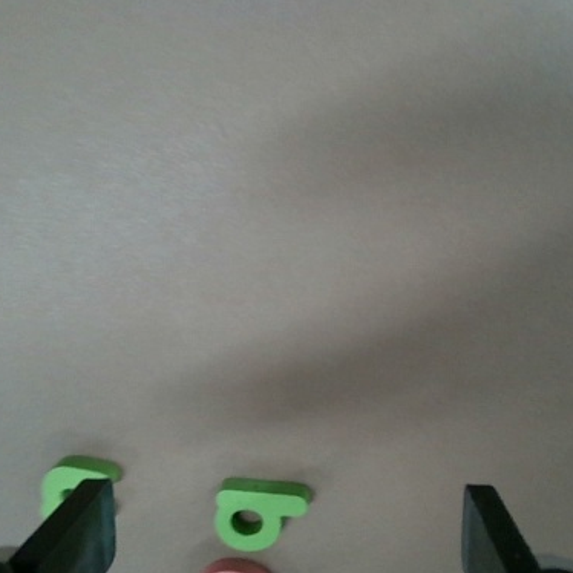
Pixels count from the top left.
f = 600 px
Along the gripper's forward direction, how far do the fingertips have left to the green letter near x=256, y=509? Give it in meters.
0.047
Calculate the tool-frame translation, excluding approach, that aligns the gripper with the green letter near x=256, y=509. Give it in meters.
left 0.015, then down 0.021
